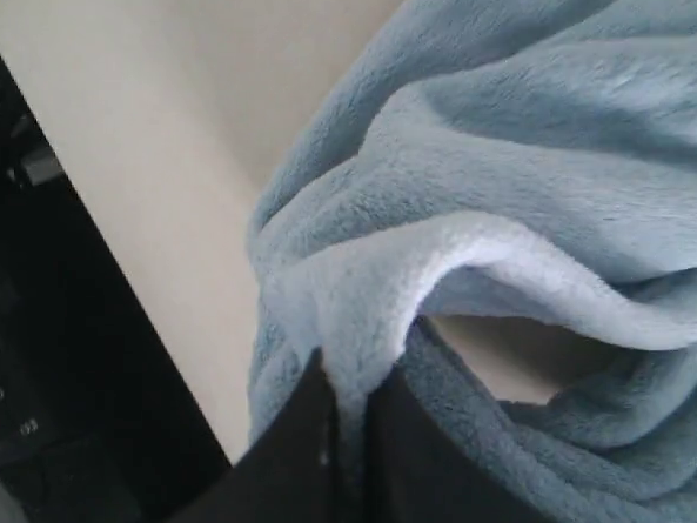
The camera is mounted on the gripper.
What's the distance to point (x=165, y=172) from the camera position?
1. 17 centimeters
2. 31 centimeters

2

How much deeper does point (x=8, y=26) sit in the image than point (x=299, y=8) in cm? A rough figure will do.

5 centimeters

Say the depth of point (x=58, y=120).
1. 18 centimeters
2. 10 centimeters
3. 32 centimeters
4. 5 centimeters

3

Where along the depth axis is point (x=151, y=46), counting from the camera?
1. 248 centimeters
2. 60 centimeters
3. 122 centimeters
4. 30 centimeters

4

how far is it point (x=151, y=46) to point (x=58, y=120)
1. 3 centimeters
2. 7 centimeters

2

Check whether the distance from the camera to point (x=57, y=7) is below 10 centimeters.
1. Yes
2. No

2

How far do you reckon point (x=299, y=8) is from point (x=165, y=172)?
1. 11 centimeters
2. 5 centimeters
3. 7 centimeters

1

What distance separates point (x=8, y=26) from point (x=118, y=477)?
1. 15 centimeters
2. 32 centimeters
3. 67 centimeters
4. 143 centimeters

2

